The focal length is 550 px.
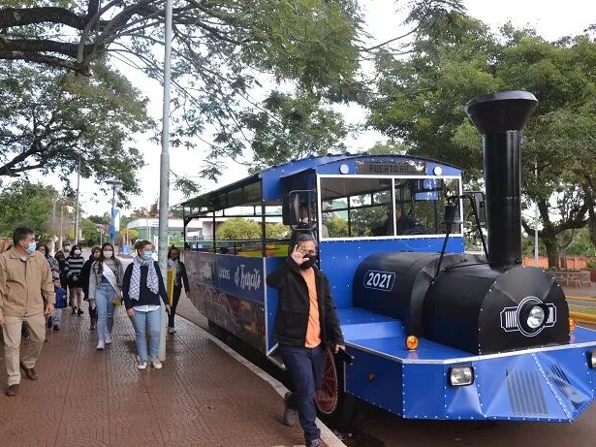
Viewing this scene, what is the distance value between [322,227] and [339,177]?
0.53 meters

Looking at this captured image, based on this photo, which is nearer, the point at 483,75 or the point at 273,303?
the point at 273,303

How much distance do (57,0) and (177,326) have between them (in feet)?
20.4

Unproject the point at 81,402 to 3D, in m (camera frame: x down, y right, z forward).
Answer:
(1.76, -2.12, 5.41)

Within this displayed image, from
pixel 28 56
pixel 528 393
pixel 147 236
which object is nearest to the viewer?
pixel 528 393

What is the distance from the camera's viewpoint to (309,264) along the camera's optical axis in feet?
13.7

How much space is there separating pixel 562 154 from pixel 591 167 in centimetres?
168

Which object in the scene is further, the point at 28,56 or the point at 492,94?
the point at 28,56

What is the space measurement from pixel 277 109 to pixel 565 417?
7149mm

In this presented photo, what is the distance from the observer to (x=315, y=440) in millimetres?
4087

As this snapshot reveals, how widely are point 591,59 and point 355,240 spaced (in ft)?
41.4

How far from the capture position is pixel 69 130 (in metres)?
15.8

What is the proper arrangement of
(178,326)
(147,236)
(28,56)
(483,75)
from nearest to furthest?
(28,56)
(178,326)
(483,75)
(147,236)

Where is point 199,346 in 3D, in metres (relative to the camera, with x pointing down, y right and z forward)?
(1.90, -1.53, 8.54)

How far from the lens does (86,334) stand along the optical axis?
377 inches

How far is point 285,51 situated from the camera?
7515 mm

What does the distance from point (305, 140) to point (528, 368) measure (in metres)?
6.54

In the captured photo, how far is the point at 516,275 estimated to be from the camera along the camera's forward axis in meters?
4.31

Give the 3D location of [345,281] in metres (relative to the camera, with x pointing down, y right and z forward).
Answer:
(0.59, 0.48, 5.62)

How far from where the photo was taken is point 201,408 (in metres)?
5.25

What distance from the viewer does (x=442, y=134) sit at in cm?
1572

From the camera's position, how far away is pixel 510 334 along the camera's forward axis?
4.22 meters
